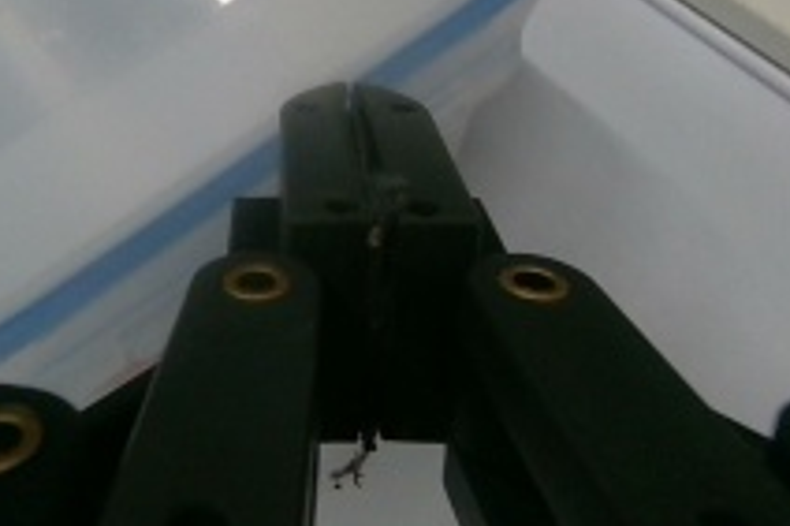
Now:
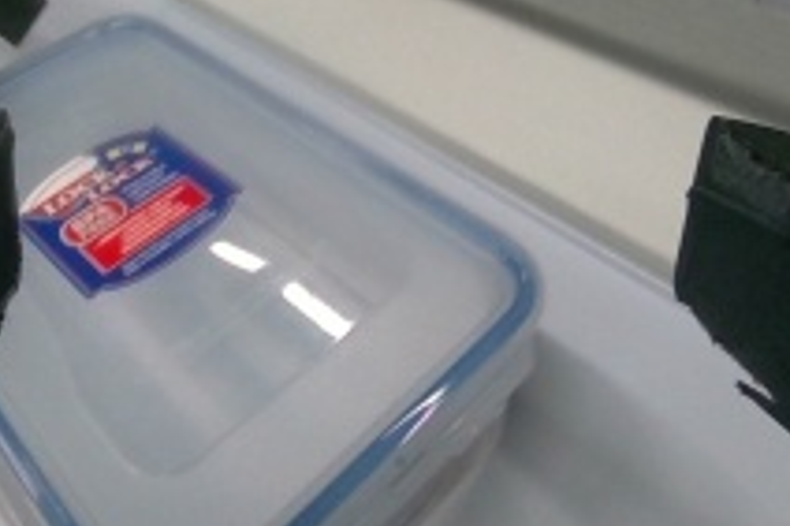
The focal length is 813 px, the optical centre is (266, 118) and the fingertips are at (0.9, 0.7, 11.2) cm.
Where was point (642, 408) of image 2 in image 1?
[632, 155]
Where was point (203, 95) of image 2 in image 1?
out of view
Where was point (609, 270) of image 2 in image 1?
out of view
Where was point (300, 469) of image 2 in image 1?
[141, 171]
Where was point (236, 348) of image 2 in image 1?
[74, 2]
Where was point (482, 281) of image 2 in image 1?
out of view
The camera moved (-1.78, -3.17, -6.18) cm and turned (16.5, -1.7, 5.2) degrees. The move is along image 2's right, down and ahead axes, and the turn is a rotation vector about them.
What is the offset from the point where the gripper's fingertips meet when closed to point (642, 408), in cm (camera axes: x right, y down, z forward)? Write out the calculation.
Match in image 1: (632, 155)
Lens distortion: small
With the camera's turn undone = (632, 155) rotated by (-16.5, 1.7, -5.2) degrees = (694, 364)
Disparity in x = 694 - 642 = 52 px
Pixels from centre = 694 - 266 = 428 px
Depth = (focal length * move right - pixels from centre * move ahead) / disparity = (813 * (-1.78) - 428 * (-6.18)) / 52 = (-1447.14 - (-2645.04)) / 52 = 1197.9 / 52 = 23.0 cm
Right of the camera = (x - centre x) * depth / focal length = (642 - 266) * 23.0 / 813 = 10.6 cm
Down from the camera = (y - centre y) * depth / focal length = (408 - 118) * 23.0 / 813 = 8.2 cm
From the fingertips = (right, down, depth) - fingertips = (10.6, 8.2, 23.0) - (0.9, 0.7, 11.2) = (9.7, 7.5, 11.8) cm
Between the fingers? no
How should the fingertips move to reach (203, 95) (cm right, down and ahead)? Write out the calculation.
Match in image 1: out of view, so can't triangulate
Depth: about 25.8 cm
Right of the camera = (x - centre x) * depth / focal length = (203 - 266) * 25.8 / 813 = -2.0 cm
Down from the camera = (y - centre y) * depth / focal length = (95 - 118) * 25.8 / 813 = -0.7 cm
From the fingertips = (right, down, depth) - fingertips = (-2.0, -0.7, 25.8) - (0.9, 0.7, 11.2) = (-2.9, -1.4, 14.6) cm
Between the fingers? no
